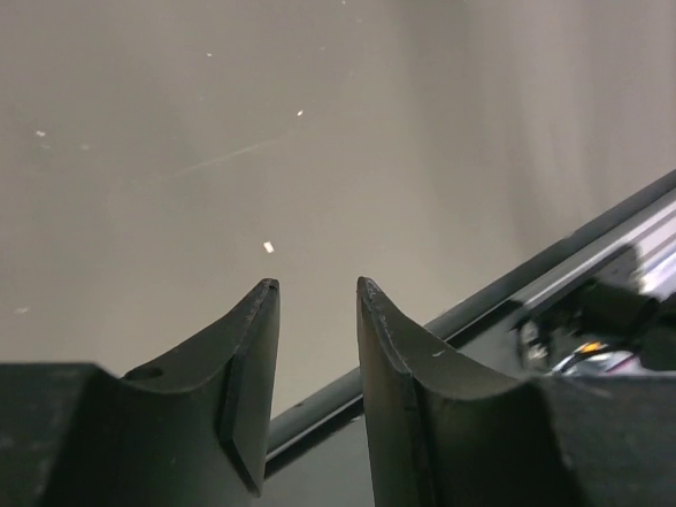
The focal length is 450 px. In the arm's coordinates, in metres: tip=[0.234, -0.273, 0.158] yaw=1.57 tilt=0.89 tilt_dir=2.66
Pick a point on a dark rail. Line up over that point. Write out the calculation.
Dark rail: at (584, 243)
Where the gripper would land: (203, 240)
Gap right in the picture ≈ 0.402 m
Gap up in the picture ≈ -0.030 m
Picture right, in the arm's axes = (cos(yaw), sin(yaw)) = (cos(1.57), sin(1.57)) = (0.001, 1.000)
Picture up, in the arm's axes = (-sin(yaw), cos(yaw)) = (-1.000, 0.001)
Move = gap right · picture right + gap up · picture up = 0.402 · (0.001, 1.000) + (-0.030) · (-1.000, 0.001) = (0.030, 0.402) m
Target = tip + move = (0.234, -0.273) + (0.030, 0.402) = (0.264, 0.129) m
Distance to move = √(0.030² + 0.402²) = 0.403 m
Lined up before the move (within 0.02 m)? 0.403 ≥ 0.02, so no
